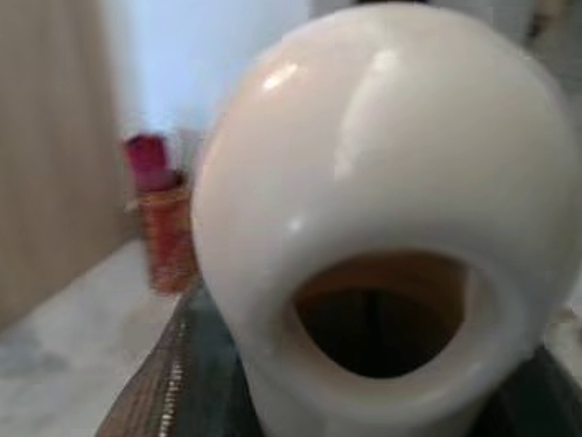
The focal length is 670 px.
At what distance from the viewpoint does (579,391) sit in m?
0.070

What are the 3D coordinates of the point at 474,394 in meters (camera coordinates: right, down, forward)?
(0.016, 0.015, 0.058)

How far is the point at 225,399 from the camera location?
62 mm

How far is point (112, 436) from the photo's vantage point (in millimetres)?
62

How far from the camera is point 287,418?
5.8 cm

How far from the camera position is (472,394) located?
0.189 feet

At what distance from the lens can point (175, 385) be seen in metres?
0.064

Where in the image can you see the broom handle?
(389, 246)

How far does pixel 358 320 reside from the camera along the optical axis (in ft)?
0.210

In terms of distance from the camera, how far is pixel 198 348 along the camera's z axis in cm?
6.7
